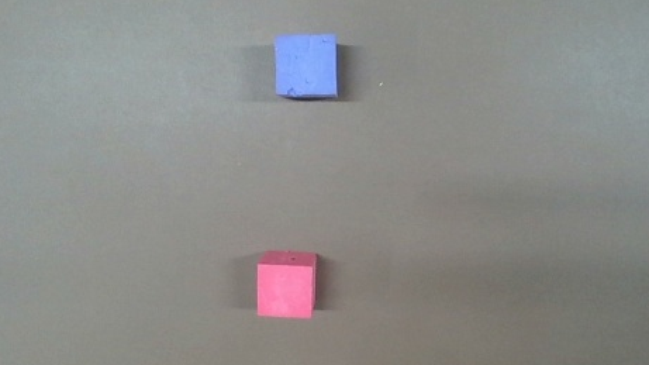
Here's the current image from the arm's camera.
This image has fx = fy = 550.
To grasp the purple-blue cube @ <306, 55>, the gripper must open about 2.3 in.
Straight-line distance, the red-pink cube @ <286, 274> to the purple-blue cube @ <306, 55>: 9.0 in.
